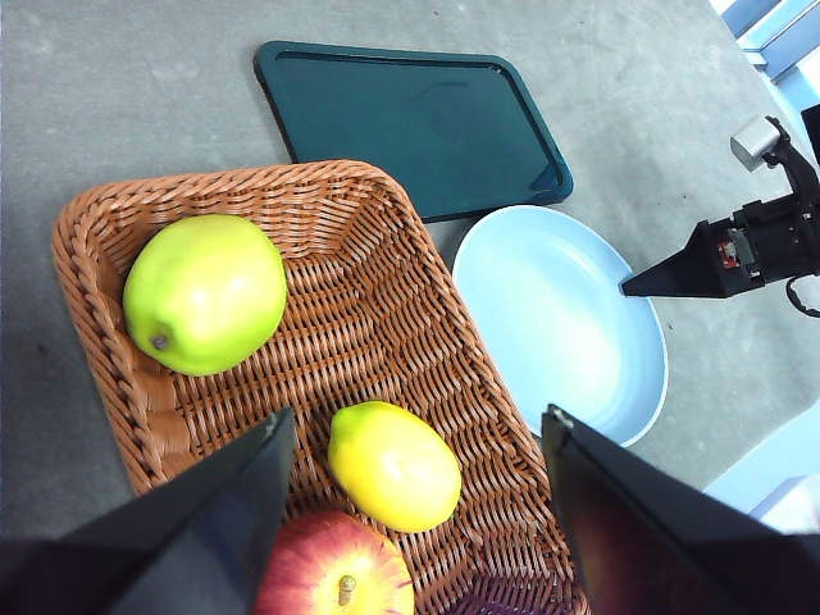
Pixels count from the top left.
Sideways direction for the basket near (385, 282) to reach alignment with the gripper, in image terms: right.
If the basket near (385, 282) were picked up and set down at the plate near (552, 320), it would have traveled across the image to the right.
The answer for where the basket near (385, 282) is vertically in the image relative to the lemon is up.
direction to move the lemon to reach the plate near (552, 320), left or right: right
Vertical direction in the photo, the lemon to the plate near (552, 320): up.
